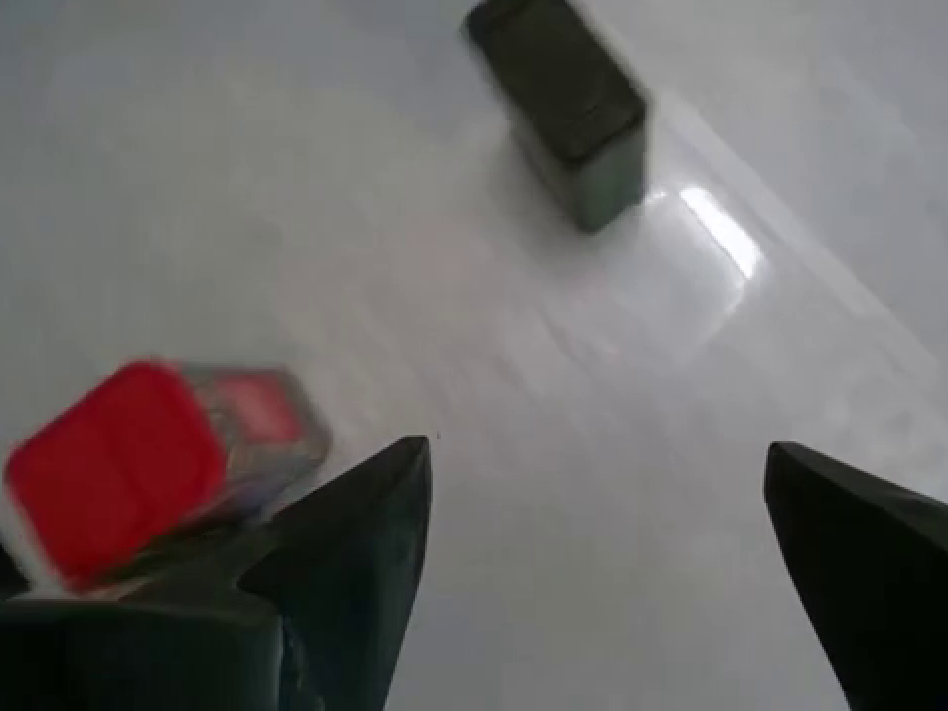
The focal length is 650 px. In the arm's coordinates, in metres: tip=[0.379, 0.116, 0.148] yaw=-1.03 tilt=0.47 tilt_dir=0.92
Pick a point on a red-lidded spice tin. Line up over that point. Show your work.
Red-lidded spice tin: at (144, 462)
Going straight down, the gripper lands at: (640, 432)
Error right in the image ≈ -0.140 m
Error up in the image ≈ -0.007 m
Image right, in the arm's axes = (cos(yaw), sin(yaw)) = (cos(-1.03), sin(-1.03)) = (0.515, -0.857)
Image up, in the arm's axes = (-sin(yaw), cos(yaw)) = (0.857, 0.515)
Move = error right × image right + error up × image up = -0.140 × (0.515, -0.857) + (-0.007) × (0.857, 0.515) = (-0.078, 0.116) m
Target = tip + move = (0.379, 0.116) + (-0.078, 0.116) = (0.301, 0.232) m
Distance to move = √((-0.078)² + 0.116²) = 0.140 m
Already lined up (within 0.02 m)? 0.140 ≥ 0.02, so no
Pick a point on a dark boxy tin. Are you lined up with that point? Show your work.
Dark boxy tin: at (563, 100)
Going straight down, the gripper lands at: (640, 432)
Error right in the image ≈ -0.015 m
Error up in the image ≈ 0.093 m
Image right, in the arm's axes = (cos(yaw), sin(yaw)) = (cos(-1.03), sin(-1.03)) = (0.515, -0.857)
Image up, in the arm's axes = (-sin(yaw), cos(yaw)) = (0.857, 0.515)
Move = error right × image right + error up × image up = -0.015 × (0.515, -0.857) + 0.093 × (0.857, 0.515) = (0.072, 0.061) m
Target = tip + move = (0.379, 0.116) + (0.072, 0.061) = (0.451, 0.177) m
Distance to move = √(0.072² + 0.061²) = 0.094 m
Lined up (within 0.02 m)? 0.094 ≥ 0.02, so no
